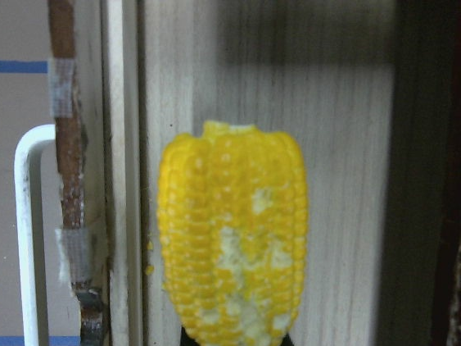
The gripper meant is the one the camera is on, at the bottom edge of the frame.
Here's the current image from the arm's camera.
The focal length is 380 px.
For alignment with the white handle, would you move the gripper left or right? Left
For the tool to point directly at the white handle, does it move up or down in the camera picture? Up
How far should I advance the hand so its fingertips are level with the white handle in inches? About 0.9 inches
